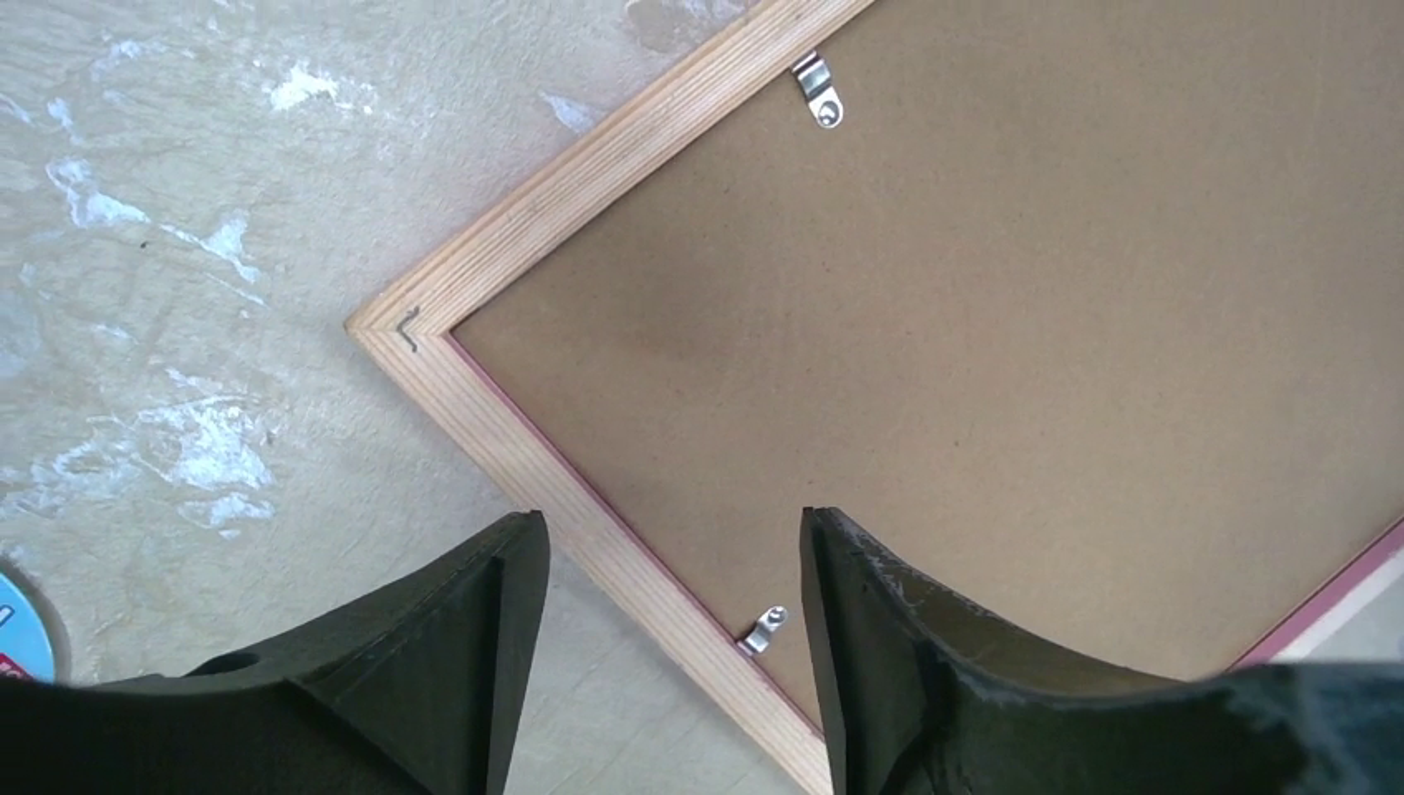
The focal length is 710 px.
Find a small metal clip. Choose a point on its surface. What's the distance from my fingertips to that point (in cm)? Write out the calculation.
Where the fingertips would meet: pixel (675, 525), depth ~ 14.8 cm
Small metal clip: pixel (760, 630), depth ~ 23.0 cm
Ahead = object depth - fingertip depth = 23.0 - 14.8 = 8.2 cm
Right of the fingertips ~ 2.3 cm
Down from the fingertips ~ 4.8 cm
Distance = sqrt(ahead**2 + right**2 + down**2) = sqrt(8.2**2 + 2.3**2 + 4.8**2) = 9.8 cm
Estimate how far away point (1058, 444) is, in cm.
24.2
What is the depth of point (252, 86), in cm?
15.2
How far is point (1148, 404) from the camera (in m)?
0.243
